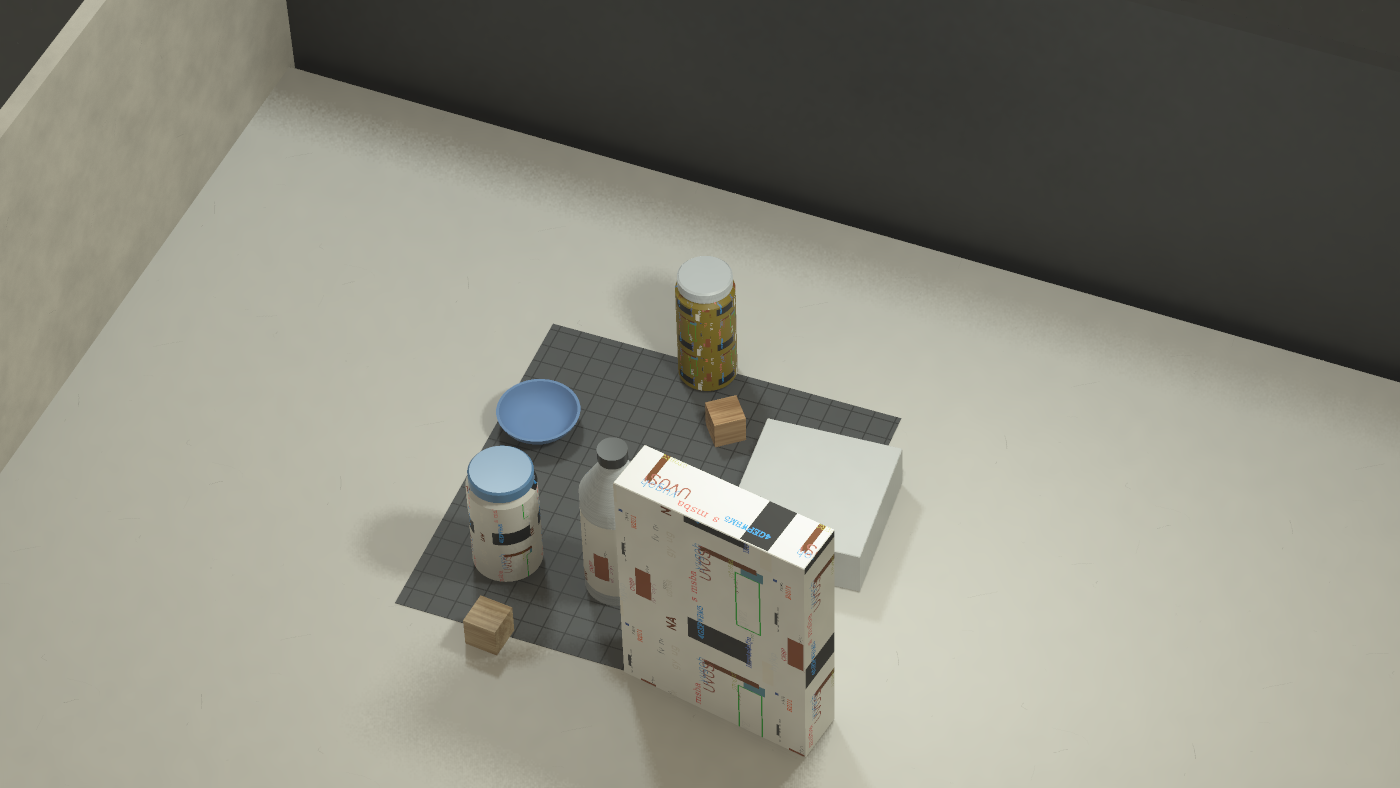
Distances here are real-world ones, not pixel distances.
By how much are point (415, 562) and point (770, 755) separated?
42.9 centimetres

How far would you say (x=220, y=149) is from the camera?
4526mm

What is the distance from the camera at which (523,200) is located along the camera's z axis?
4.487 m

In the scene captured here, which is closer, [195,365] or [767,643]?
[767,643]

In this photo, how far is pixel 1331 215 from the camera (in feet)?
13.672

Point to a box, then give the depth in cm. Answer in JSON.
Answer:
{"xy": [726, 599], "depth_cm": 386.3}

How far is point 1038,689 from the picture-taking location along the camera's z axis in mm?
4020

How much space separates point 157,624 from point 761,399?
66.3 centimetres

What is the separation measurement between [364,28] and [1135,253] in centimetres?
89.1

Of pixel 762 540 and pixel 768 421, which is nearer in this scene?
pixel 762 540

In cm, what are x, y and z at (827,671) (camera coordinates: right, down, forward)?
(12.0, 26.2, 392.8)

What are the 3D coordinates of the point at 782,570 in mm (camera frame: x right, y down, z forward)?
(75, 160, 3782)

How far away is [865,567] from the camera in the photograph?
4.106 m

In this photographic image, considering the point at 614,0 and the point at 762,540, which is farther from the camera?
the point at 614,0

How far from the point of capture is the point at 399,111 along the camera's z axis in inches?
180.51

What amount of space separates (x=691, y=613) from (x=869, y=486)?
30.2 centimetres

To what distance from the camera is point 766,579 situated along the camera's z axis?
3.806 m

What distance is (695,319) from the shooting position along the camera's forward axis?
165.64 inches
